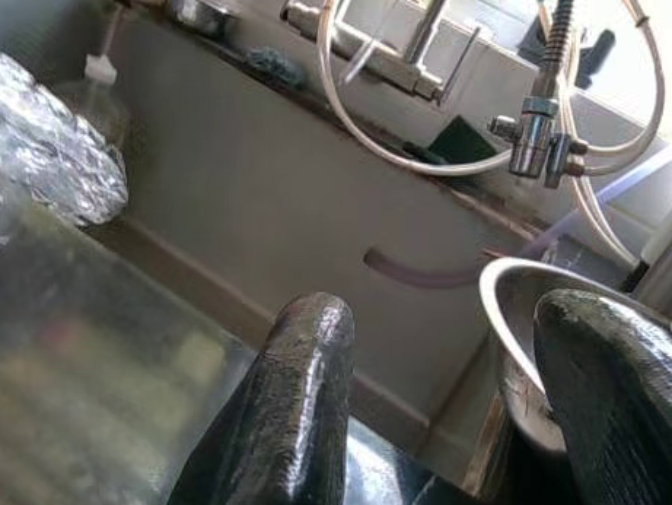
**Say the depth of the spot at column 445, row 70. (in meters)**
The spot at column 445, row 70 sits 0.57 meters from the camera.

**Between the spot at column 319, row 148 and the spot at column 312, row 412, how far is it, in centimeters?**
The actual distance between the spot at column 312, row 412 and the spot at column 319, row 148 is close to 54 centimeters.

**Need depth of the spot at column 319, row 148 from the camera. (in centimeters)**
The distance between the lens and the spot at column 319, row 148 is 60 centimeters.

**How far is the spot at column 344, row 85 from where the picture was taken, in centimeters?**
The range from the camera to the spot at column 344, row 85 is 60 centimeters.

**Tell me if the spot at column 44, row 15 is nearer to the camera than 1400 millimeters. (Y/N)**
Y

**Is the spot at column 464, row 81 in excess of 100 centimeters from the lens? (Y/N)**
N

